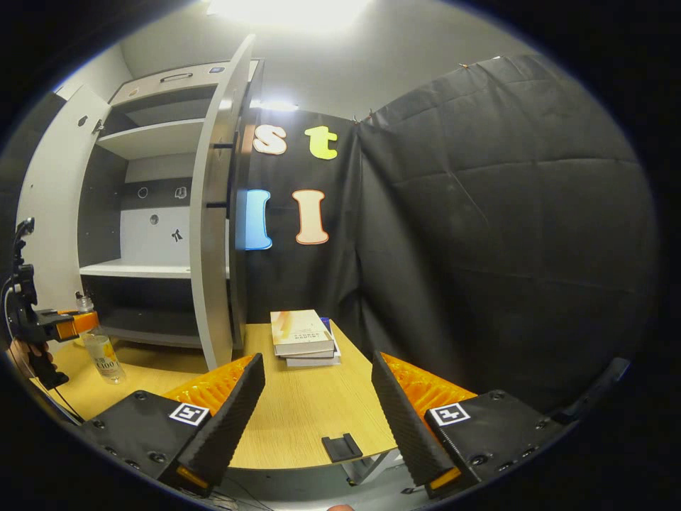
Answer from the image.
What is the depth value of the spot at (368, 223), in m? The spot at (368, 223) sits about 1.18 m away.
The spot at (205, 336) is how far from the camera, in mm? I'd estimate 251 mm.
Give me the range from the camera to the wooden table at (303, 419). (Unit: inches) 15 in from the camera.
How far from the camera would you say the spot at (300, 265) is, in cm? Approximately 107 cm.
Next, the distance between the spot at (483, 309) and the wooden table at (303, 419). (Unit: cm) They're about 67 cm apart.
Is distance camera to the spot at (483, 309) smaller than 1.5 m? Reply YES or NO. YES.
